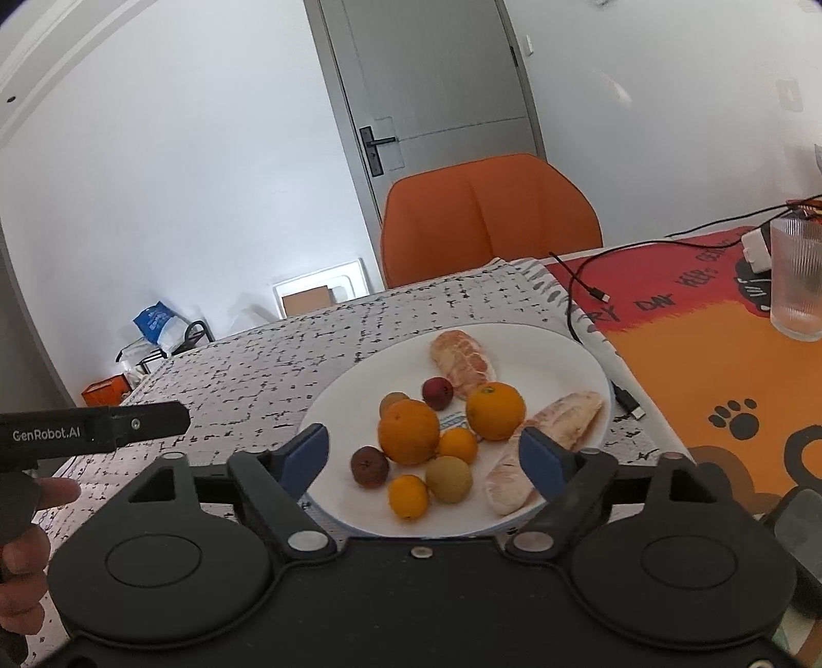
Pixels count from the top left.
<question>Figure out whether the dark red fruit at pixel 368,466 or the white plate at pixel 557,349 is nearer the camera.</question>
<answer>The dark red fruit</answer>
<question>I'd like to know which is nearer the camera: the small red fruit at pixel 437,392 or the brown-green round fruit at pixel 448,479.</question>
<answer>The brown-green round fruit</answer>
<question>In the actual world, the brown-green round fruit at pixel 448,479 is how far from the white plate at pixel 557,349? Report lengths in centimetres.</question>
<answer>13 cm</answer>
<question>Tell me if the dark red fruit at pixel 368,466 is wider than 1 cm. Answer yes or no.</question>
<answer>Yes</answer>
